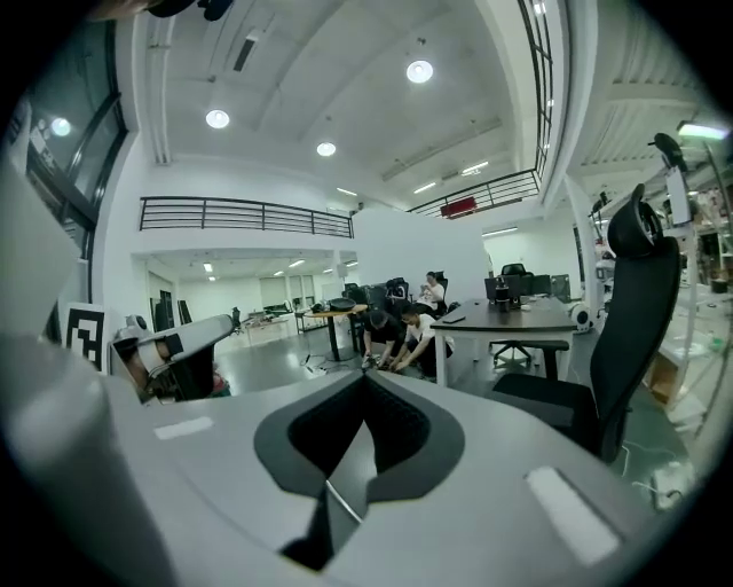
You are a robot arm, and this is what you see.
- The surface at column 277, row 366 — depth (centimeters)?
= 240.8
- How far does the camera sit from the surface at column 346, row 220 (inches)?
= 248.3
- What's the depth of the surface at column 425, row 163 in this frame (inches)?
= 230.3
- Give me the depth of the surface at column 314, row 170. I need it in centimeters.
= 509.9
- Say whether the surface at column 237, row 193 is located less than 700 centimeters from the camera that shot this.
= yes
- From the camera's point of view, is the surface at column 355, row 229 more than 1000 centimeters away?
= no
